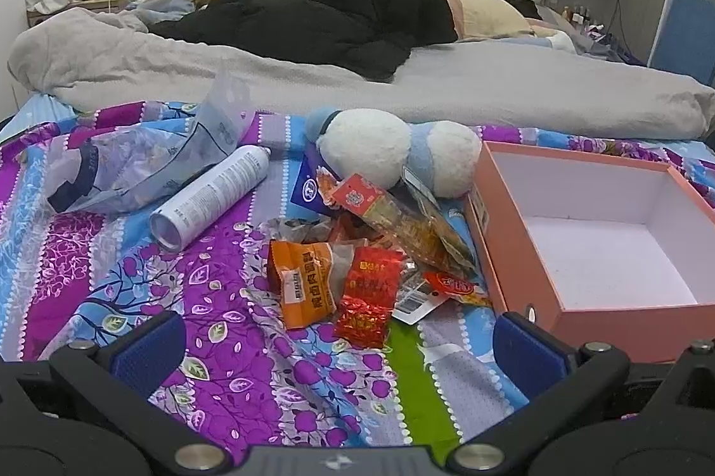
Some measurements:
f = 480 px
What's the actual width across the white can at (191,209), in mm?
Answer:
About 57 millimeters.
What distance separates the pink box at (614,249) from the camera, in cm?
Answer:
About 62.3 centimeters.
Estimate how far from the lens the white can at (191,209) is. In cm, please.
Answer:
About 55.5 centimeters.
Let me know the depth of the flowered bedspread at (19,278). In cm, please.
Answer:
About 46.8 centimeters.
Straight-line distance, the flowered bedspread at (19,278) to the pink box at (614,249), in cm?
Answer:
About 80.8 centimeters.
